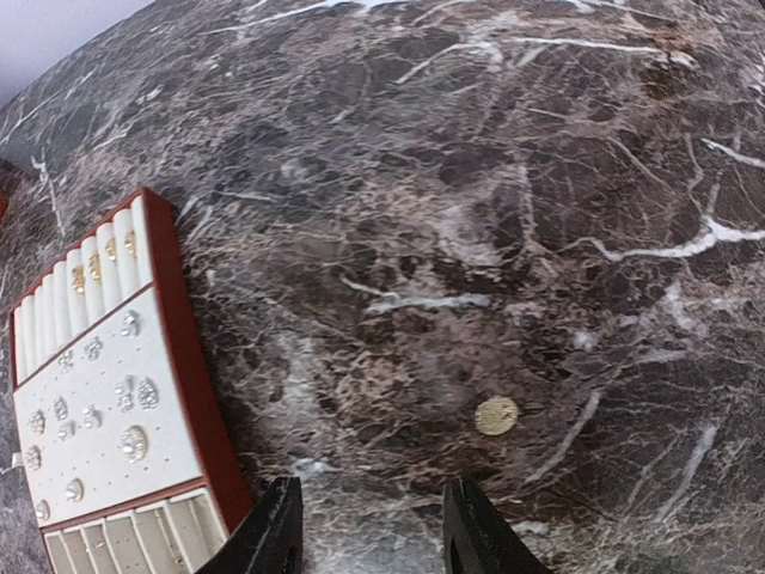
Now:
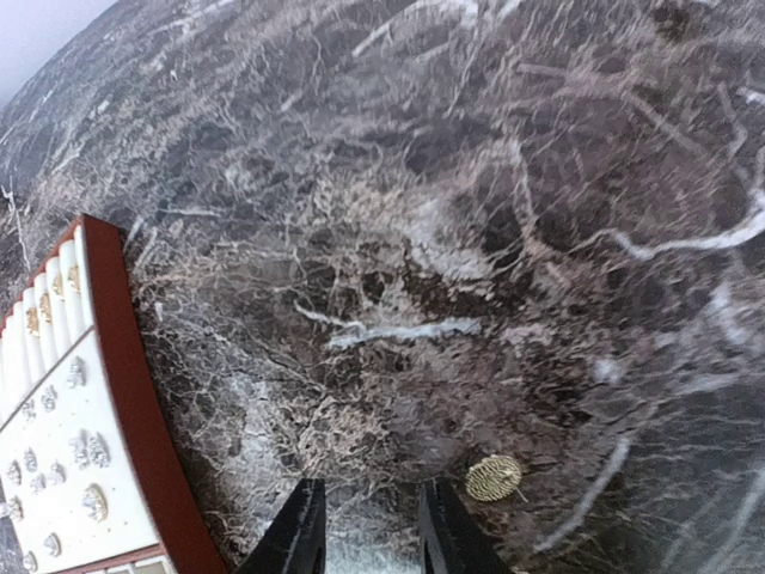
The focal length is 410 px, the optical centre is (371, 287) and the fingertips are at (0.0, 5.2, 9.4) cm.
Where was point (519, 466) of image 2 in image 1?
[515, 407]
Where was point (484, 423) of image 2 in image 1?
[490, 375]
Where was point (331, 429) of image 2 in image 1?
[366, 377]
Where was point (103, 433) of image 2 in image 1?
[153, 378]
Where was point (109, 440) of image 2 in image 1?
[159, 384]
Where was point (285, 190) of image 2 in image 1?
[336, 186]
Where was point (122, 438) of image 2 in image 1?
[175, 381]
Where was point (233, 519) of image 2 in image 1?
[267, 459]
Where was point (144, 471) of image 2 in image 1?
[193, 411]
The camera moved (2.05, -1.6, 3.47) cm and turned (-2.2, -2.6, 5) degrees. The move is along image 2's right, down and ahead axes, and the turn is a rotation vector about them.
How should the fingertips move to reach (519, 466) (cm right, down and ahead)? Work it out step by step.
Match in image 1: (515, 407)
Lens distortion: too large to triangulate
Estimated depth ~ 10.2 cm
Right of the camera ~ 4.1 cm
Down from the camera ~ 5.0 cm
Offset = (right, down, depth) - fingertips = (4.1, 5.0, 10.2) - (0.0, 5.2, 9.4) = (4.1, -0.2, 0.8) cm
Between the fingers? maybe
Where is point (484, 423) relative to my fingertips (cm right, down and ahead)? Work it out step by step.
Match in image 1: (490, 375)
Lens distortion: small
Without the rotation = (490, 375) rotated by (2.2, 2.6, -5) degrees = (516, 348)
Disparity in y = 348 - 423 = -75 px
Pixels from centre = 348 - 287 = 61 px
Depth = (focal length * move down - pixels from centre * move ahead) / disparity = (410 * (-1.6) - 61 * 3.47) / (-75) = (-656 - 211.67) / (-75) = -867.67 / (-75) = 11.6 cm
Right of the camera ~ 3.4 cm
Down from the camera ~ 4.1 cm
Offset = (right, down, depth) - fingertips = (3.4, 4.1, 11.6) - (0.0, 5.2, 9.4) = (3.4, -1.1, 2.2) cm
Between the fingers? no
